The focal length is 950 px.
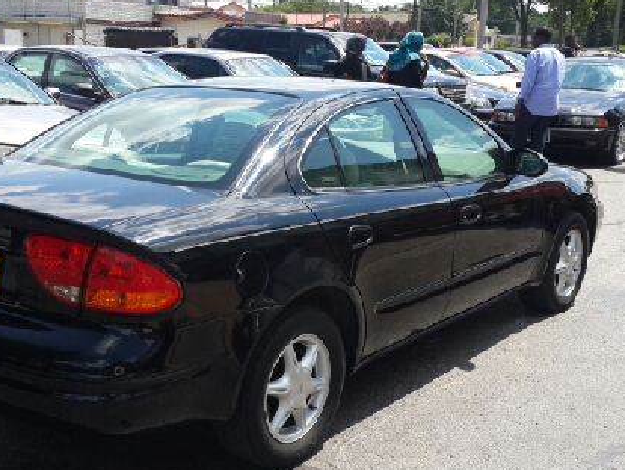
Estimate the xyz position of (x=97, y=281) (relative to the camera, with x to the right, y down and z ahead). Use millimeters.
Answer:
(-727, 158, 3177)

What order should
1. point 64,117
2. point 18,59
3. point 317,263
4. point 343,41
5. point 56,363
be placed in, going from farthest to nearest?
point 343,41 → point 18,59 → point 64,117 → point 317,263 → point 56,363

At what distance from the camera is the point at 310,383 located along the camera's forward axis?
12.8ft

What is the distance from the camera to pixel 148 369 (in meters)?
3.19

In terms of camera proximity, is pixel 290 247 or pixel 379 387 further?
pixel 379 387

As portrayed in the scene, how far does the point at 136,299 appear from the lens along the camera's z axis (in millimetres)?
3185

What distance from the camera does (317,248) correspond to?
3.82 metres

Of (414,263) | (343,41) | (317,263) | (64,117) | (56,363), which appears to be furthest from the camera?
(343,41)

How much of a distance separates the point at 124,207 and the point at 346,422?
164 centimetres

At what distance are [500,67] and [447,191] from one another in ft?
63.3

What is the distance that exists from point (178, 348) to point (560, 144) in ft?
38.7

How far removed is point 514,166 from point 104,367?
3178mm

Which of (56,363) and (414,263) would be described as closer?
(56,363)

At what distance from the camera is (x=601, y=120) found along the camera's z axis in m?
13.9

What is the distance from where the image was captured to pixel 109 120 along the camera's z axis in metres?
4.49

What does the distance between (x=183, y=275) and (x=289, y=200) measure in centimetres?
73

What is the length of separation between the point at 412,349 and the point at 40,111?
511 centimetres

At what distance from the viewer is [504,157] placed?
219 inches

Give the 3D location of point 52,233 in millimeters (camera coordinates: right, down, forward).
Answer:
(-901, -6, 3243)

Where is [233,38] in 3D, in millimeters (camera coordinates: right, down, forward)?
(-1412, -3491, 16920)

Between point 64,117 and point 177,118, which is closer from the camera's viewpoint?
point 177,118

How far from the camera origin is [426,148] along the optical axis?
488 cm

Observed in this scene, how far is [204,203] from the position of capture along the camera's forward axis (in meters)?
3.57
